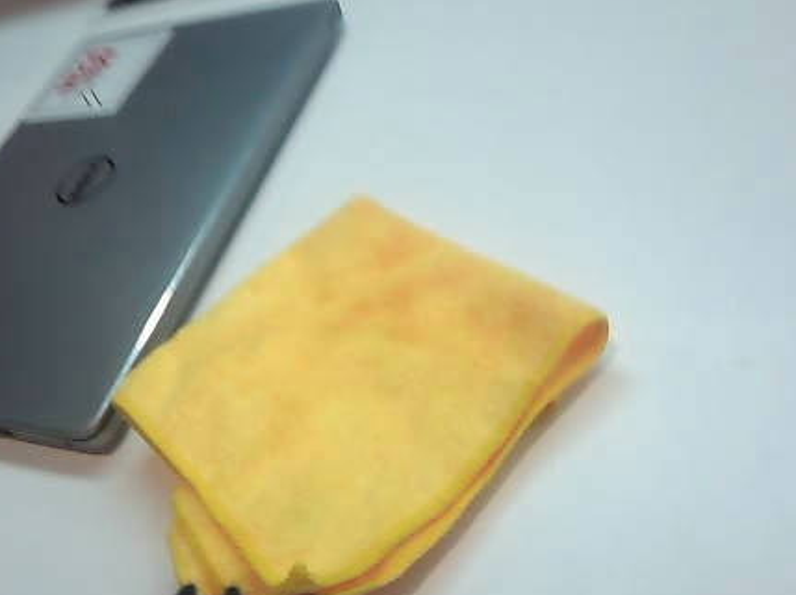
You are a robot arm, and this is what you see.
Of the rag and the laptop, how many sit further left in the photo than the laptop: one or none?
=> none
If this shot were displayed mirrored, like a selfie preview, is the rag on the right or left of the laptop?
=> left
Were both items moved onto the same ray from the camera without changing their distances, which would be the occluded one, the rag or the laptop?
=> the laptop
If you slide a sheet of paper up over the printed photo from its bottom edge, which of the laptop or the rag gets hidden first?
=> the rag
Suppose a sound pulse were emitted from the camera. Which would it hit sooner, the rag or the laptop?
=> the rag
